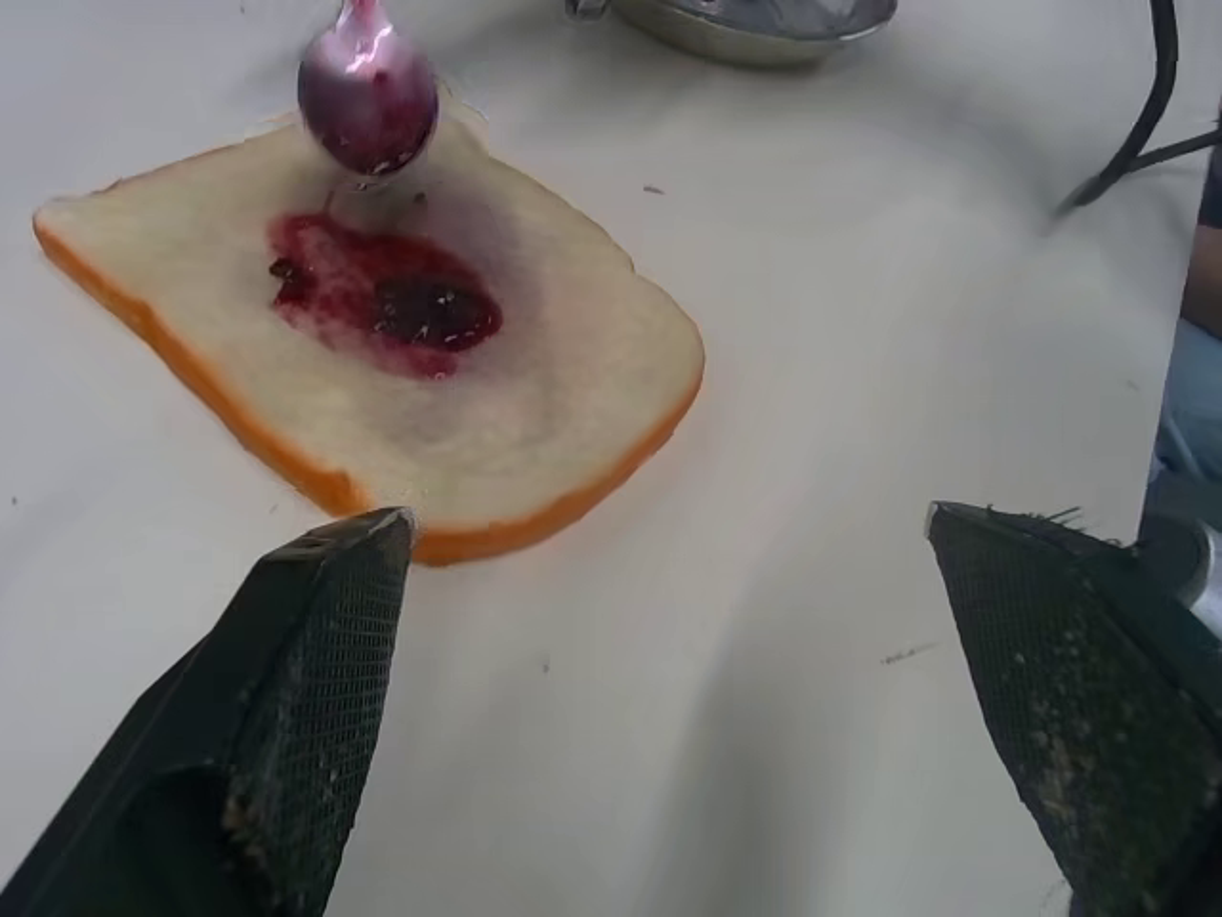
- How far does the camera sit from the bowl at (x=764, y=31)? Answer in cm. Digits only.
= 26.7
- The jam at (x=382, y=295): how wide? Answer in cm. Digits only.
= 5.2
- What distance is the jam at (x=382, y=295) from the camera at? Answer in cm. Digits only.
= 17.0
